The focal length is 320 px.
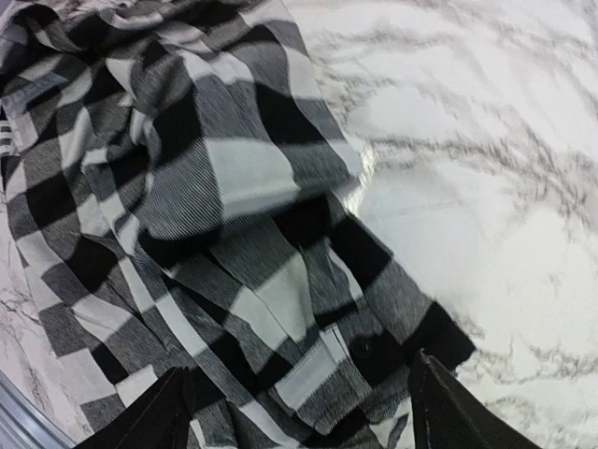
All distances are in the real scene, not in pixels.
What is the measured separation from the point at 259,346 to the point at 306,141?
11.5cm

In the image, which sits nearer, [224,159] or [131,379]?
[224,159]

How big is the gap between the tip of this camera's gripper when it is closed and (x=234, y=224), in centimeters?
7.7

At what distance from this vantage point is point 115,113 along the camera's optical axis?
0.207m

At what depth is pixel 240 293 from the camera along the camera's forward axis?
17.3 centimetres

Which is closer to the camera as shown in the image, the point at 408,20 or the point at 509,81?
the point at 509,81

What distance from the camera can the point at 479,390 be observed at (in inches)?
6.41

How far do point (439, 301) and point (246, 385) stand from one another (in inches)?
4.86

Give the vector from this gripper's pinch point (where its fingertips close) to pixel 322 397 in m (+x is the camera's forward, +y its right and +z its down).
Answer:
(0.061, 0.016, 0.041)

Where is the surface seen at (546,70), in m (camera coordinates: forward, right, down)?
(0.196, 0.221, -0.131)

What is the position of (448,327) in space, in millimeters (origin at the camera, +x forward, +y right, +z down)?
(164, 91, 61)

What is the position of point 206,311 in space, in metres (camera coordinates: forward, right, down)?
(0.172, -0.047, 0.050)

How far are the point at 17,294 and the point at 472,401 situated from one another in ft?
1.112

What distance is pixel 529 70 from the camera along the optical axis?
0.650 feet

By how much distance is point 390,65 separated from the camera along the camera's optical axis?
0.212 m

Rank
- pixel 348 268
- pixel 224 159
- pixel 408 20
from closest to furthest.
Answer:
pixel 224 159 → pixel 348 268 → pixel 408 20

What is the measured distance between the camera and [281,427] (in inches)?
6.03

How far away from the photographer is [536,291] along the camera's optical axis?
0.555 feet

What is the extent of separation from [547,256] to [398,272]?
0.116 m

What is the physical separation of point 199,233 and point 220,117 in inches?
2.16

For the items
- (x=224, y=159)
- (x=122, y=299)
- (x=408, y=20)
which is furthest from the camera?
(x=408, y=20)

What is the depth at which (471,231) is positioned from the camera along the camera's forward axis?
183 millimetres

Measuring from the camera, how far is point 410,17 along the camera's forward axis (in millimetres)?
219

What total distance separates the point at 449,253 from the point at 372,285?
5.8 centimetres

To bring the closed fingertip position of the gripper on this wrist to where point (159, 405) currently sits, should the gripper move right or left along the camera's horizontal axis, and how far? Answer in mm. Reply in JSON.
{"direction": "left", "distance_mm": 36}

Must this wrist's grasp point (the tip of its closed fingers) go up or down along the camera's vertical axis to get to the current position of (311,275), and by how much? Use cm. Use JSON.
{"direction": "up", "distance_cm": 2.2}
